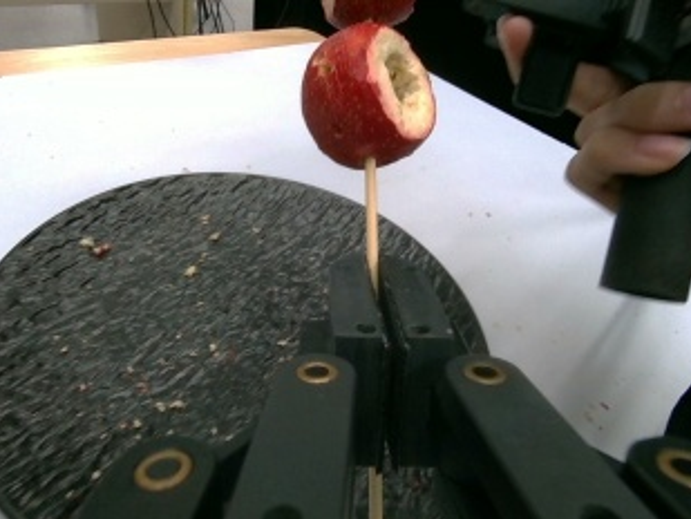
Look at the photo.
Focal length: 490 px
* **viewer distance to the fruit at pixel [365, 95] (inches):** 3.6
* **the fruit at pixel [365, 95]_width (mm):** 26
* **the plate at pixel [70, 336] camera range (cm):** 18.7
